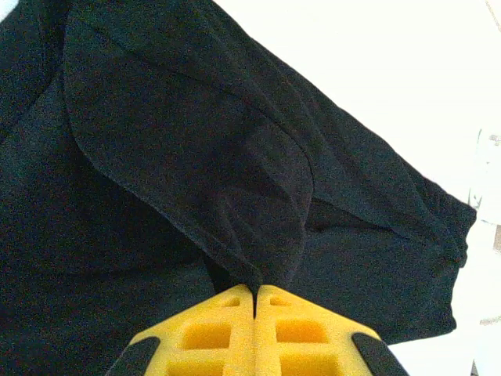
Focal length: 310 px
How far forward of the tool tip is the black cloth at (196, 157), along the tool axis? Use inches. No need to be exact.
About 5 inches.
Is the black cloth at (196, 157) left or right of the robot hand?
I'm going with left.
